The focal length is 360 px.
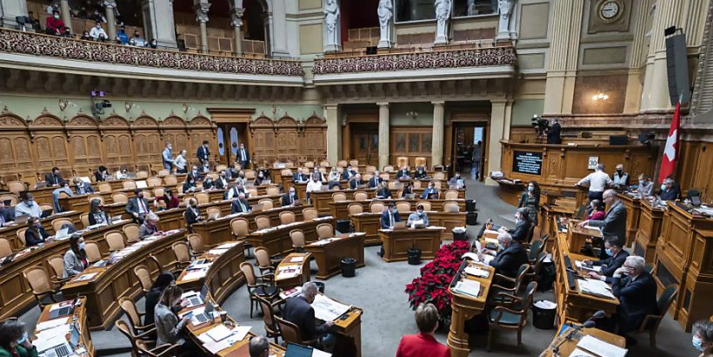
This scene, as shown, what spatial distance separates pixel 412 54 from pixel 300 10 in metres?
7.29

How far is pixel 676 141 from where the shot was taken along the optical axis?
29.2 feet

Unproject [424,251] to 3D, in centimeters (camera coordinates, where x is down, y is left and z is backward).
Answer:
(186, -175, -922)

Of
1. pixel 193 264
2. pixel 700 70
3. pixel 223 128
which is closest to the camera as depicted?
pixel 193 264

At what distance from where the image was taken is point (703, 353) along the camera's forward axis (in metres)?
3.16

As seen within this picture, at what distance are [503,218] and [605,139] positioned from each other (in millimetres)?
6306

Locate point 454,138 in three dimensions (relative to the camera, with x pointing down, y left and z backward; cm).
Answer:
(-212, -512, -1870)

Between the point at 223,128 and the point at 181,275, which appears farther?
the point at 223,128

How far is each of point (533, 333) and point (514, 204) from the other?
848cm

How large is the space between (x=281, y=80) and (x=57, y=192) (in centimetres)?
1143

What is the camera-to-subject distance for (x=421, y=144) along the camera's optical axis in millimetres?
19165

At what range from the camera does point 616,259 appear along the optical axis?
526 cm

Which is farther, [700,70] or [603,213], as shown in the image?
[700,70]

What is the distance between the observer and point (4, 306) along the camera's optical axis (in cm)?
601

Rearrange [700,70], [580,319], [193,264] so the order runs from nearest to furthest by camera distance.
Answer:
[580,319] < [193,264] < [700,70]

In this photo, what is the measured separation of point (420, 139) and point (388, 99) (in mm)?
2752

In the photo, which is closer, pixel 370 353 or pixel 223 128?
pixel 370 353

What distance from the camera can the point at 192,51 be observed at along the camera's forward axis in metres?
17.5

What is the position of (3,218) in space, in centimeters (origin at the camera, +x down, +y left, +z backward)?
(90, 802, -819)

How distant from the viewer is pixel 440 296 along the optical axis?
5587mm

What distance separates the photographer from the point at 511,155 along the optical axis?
13.7 metres

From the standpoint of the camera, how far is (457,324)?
16.8 feet

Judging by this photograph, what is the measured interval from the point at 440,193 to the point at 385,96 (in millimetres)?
7901
